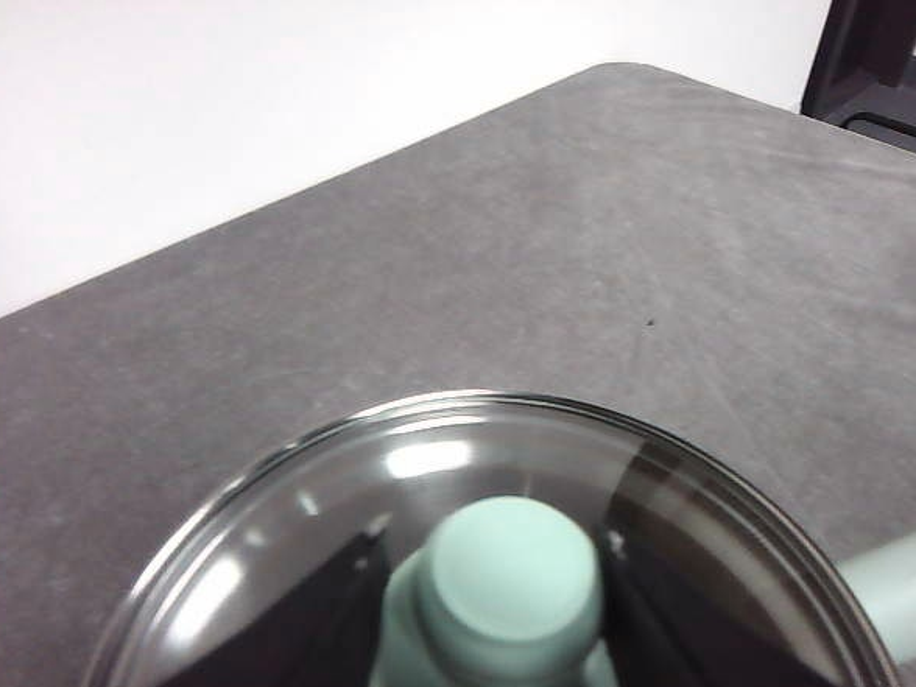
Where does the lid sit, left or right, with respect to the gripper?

left

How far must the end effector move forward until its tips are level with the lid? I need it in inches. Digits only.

2.5

